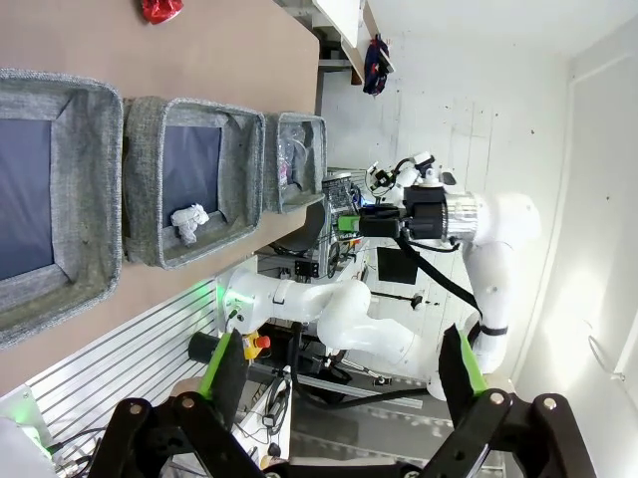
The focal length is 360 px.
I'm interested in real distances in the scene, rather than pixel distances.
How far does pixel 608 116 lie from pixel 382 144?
7.079 feet

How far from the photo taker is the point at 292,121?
822 millimetres

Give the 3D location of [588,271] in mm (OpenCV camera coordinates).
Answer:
(2051, 213, 2271)

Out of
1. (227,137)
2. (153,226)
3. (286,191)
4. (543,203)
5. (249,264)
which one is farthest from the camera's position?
(543,203)

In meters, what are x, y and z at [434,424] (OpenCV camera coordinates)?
(1.104, 1.813, 3.201)

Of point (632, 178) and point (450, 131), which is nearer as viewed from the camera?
point (632, 178)

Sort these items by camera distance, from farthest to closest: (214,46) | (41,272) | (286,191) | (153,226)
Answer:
(286,191) → (214,46) → (153,226) → (41,272)

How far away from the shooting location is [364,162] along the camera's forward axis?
140.62 inches

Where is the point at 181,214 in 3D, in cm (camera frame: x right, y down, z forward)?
(-22.1, -4.6, 53.3)

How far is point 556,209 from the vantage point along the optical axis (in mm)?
3035

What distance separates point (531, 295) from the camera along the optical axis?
3.32 metres

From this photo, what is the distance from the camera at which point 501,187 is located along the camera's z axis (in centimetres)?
319.5

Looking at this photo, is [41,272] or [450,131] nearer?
[41,272]

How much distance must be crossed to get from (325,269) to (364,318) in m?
1.24

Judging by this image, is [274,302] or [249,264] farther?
[249,264]

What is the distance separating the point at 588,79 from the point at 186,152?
331.0 cm

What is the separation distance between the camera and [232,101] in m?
0.65

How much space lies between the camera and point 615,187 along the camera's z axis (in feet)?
6.38

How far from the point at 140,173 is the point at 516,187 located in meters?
3.49

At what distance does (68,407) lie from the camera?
0.48 meters

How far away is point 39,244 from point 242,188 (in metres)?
0.41

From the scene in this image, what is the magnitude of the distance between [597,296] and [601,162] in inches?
40.57

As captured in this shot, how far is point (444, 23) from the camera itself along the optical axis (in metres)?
2.74
